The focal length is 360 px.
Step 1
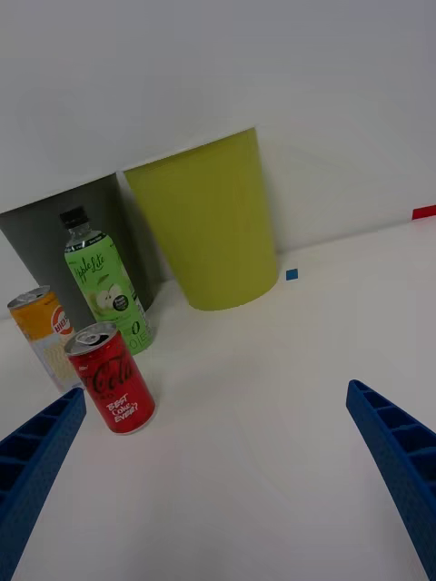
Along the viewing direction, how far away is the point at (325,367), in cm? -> About 35.5 cm.
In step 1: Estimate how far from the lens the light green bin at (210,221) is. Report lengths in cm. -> About 46.6 cm.
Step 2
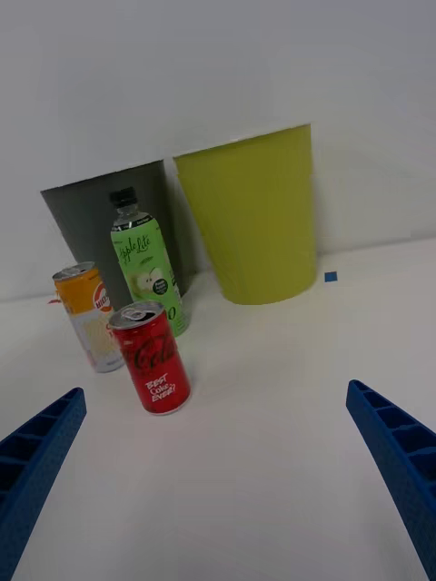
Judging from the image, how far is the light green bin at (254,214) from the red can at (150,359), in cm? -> About 24.0 cm.
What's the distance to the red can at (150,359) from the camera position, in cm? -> About 32.4 cm.
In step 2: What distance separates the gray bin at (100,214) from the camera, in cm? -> About 49.6 cm.
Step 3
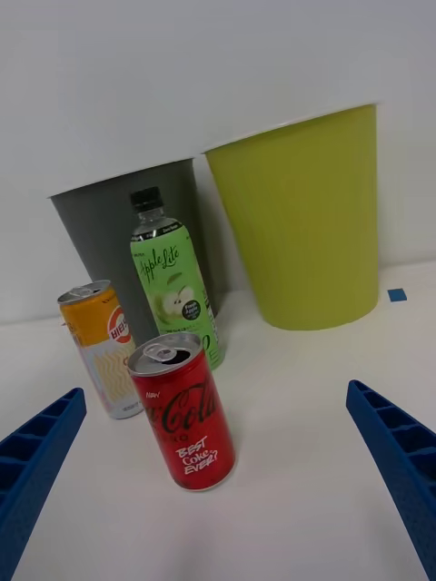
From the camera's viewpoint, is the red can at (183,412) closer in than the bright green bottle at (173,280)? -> Yes.
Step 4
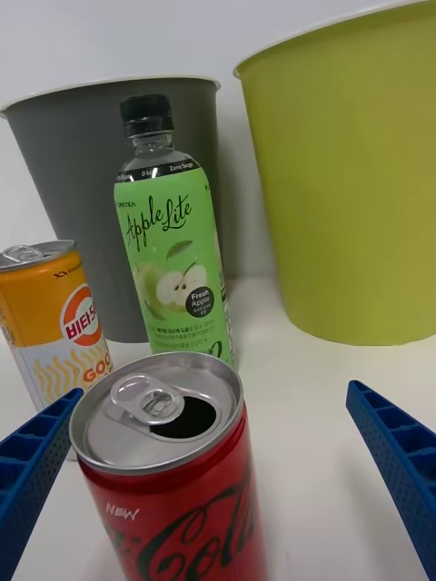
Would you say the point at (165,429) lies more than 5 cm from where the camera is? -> Yes.
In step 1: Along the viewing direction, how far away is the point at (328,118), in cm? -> About 54.9 cm.
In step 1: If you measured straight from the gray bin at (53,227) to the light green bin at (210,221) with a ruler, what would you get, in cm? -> About 21.4 cm.
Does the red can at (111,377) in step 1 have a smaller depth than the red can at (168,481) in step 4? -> No.
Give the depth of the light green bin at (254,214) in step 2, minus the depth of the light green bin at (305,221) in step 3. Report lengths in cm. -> 9.5 cm.
